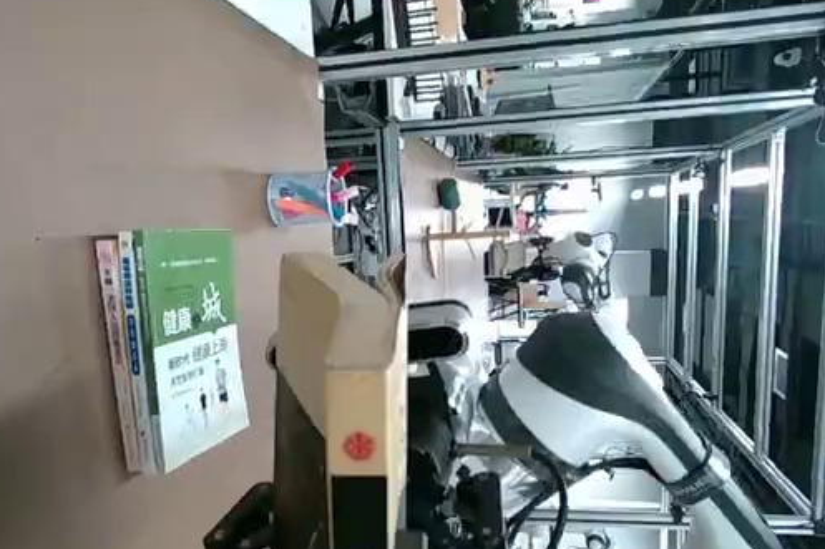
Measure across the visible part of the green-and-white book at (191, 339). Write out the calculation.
Physical size ~ 23.7 cm
Endpoints: (182, 230), (201, 452)
Apparent size = sqrt((201 - 182)**2 + (452 - 230)**2) = 223 px
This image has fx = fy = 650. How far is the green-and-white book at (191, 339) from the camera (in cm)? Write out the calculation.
Distance from the camera = focal length * physical size / apparent size = 650 * 23.7 / 223 = 69.1 cm
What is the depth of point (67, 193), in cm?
56.0
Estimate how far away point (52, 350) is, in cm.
54.2
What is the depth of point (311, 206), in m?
0.989
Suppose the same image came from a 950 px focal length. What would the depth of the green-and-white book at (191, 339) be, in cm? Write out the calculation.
Distance from the camera = focal length * physical size / apparent size = 950 * 23.7 / 223 = 101.0 cm
